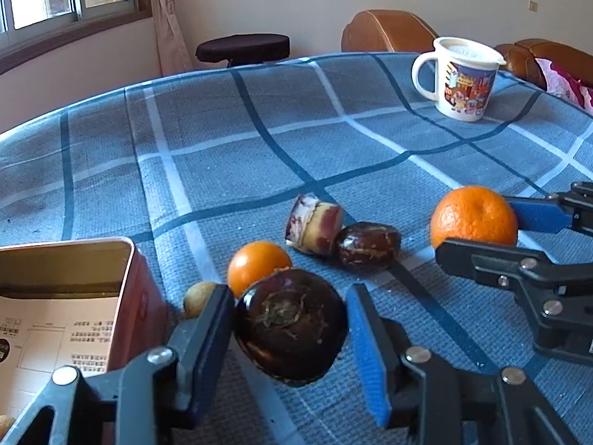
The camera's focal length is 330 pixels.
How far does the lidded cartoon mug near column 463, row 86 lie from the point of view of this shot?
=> In camera coordinates, the lidded cartoon mug near column 463, row 86 has a depth of 35.9 cm.
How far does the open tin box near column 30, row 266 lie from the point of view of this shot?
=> In camera coordinates, the open tin box near column 30, row 266 has a depth of 15.6 cm.
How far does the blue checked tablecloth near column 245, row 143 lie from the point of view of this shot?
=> In camera coordinates, the blue checked tablecloth near column 245, row 143 has a depth of 32.6 cm.
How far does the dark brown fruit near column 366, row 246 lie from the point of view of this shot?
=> In camera coordinates, the dark brown fruit near column 366, row 246 has a depth of 17.9 cm.
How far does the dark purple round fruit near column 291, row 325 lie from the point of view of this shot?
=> In camera coordinates, the dark purple round fruit near column 291, row 325 has a depth of 10.9 cm.
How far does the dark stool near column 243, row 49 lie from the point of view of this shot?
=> In camera coordinates, the dark stool near column 243, row 49 has a depth of 177.9 cm.
